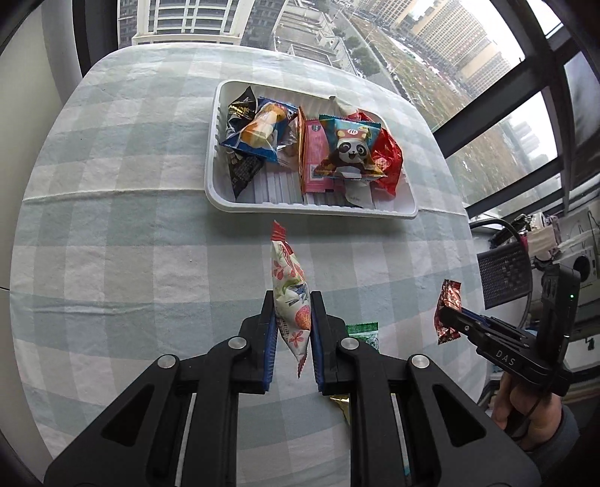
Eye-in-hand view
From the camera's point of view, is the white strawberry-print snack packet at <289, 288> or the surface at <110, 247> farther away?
The farther one is the surface at <110, 247>.
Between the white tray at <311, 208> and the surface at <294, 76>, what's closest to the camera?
The white tray at <311, 208> is nearer the lens.
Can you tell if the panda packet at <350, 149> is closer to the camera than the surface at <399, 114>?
Yes
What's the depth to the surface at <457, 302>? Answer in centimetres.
Approximately 20.9 centimetres.
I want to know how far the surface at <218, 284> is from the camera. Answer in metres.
I'd say 0.207 metres.
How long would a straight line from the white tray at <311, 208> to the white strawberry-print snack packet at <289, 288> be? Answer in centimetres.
About 13.9 centimetres, straight-line.
